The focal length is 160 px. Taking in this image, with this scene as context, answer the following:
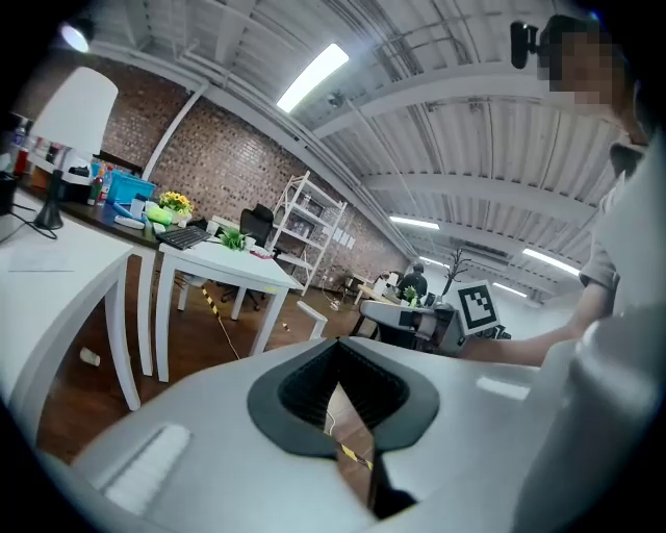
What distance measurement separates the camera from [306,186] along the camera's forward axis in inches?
99.21

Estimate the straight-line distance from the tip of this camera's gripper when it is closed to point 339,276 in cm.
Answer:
432.0

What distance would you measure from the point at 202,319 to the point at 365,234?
167.31 inches

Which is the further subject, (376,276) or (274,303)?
(376,276)

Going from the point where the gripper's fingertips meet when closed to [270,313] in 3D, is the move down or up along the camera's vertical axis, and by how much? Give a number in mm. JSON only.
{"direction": "down", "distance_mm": 215}

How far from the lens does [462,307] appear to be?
160 millimetres

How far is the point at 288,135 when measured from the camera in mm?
2394

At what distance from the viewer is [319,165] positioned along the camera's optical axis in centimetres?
298.0

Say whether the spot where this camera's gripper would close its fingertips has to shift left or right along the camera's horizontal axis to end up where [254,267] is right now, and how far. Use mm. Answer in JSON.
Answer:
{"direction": "left", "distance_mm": 409}

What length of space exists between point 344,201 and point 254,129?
2474 mm

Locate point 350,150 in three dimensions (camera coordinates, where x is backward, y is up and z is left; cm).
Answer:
(-275.0, 221.3, -31.5)

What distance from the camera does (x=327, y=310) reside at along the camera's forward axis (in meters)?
2.909

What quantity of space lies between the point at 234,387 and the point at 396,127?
109.76 inches

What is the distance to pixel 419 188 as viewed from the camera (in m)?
2.447

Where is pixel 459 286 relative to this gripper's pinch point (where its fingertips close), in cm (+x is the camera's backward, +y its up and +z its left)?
(-6.2, 2.0, -15.5)

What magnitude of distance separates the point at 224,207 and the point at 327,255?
97.12 inches

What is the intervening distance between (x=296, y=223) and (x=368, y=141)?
6.304 ft

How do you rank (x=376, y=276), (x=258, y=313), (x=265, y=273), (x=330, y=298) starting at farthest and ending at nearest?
1. (x=376, y=276)
2. (x=330, y=298)
3. (x=258, y=313)
4. (x=265, y=273)

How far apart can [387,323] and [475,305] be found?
11.7 centimetres

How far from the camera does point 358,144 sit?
2486mm

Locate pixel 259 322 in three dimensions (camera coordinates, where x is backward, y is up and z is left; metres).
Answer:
(-1.546, -0.658, 0.806)

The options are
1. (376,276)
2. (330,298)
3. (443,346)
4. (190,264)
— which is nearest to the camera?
(443,346)

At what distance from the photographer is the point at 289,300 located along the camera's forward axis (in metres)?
2.533

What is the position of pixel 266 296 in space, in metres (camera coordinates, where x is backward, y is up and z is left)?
(-2.229, -0.523, 1.012)

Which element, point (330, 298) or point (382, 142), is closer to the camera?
point (382, 142)

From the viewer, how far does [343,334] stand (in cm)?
221.4
